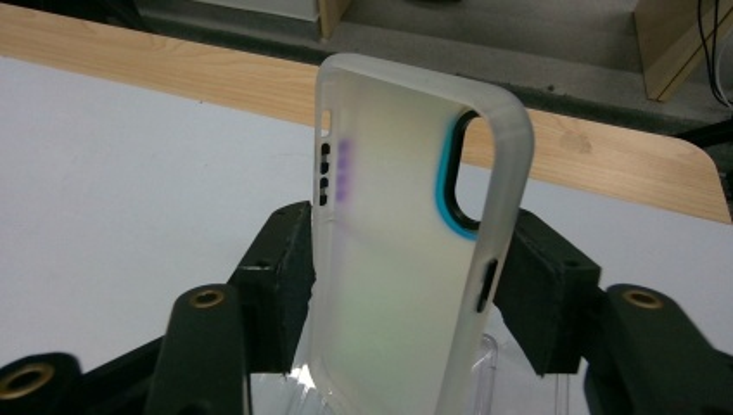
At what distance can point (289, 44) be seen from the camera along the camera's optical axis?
1.416m

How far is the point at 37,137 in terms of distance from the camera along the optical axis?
0.276 metres

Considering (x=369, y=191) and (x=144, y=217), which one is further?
(x=144, y=217)

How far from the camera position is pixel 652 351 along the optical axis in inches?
2.14

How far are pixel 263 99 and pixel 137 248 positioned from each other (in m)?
0.166

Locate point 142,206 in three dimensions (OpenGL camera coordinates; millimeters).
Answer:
(-143, 0, -240)

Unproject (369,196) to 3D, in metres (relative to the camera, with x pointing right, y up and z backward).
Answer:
(0.001, 0.003, -0.118)

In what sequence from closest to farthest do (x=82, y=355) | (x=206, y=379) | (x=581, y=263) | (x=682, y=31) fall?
(x=206, y=379) → (x=581, y=263) → (x=82, y=355) → (x=682, y=31)

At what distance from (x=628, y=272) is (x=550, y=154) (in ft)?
0.366

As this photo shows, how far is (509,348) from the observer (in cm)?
18.9

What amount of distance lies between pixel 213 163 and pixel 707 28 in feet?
4.432

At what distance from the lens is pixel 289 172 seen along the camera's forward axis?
256mm

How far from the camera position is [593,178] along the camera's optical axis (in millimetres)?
280

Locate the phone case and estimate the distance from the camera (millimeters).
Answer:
(407, 251), 114 millimeters

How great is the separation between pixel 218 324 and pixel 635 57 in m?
1.742

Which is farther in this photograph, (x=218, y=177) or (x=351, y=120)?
(x=218, y=177)

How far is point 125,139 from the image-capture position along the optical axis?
27.3 cm

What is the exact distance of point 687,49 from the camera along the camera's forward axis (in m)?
1.101
